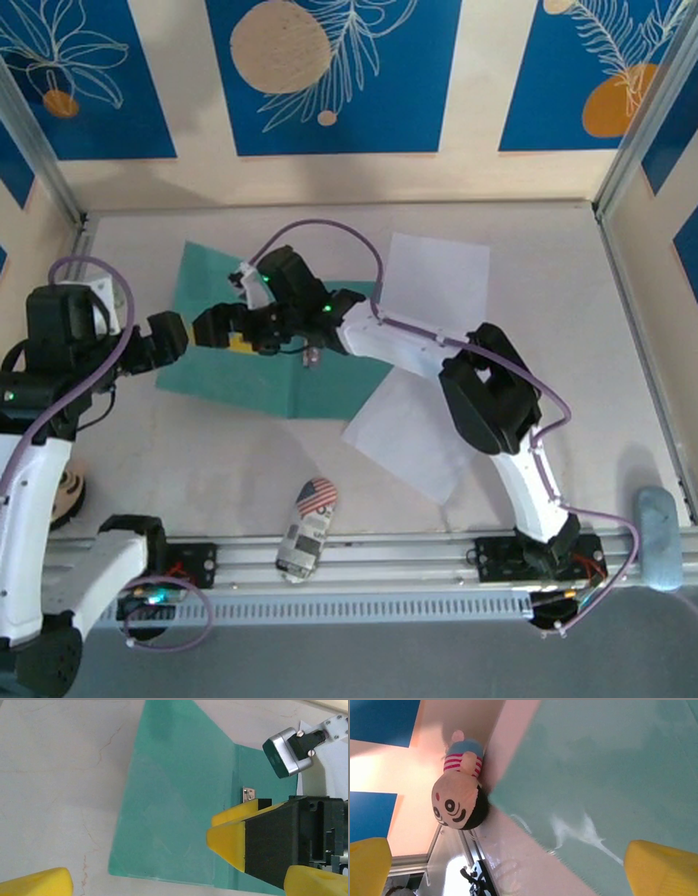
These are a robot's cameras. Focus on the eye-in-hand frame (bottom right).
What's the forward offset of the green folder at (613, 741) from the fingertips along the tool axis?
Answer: 0.157 metres
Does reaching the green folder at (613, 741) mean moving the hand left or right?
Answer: Right
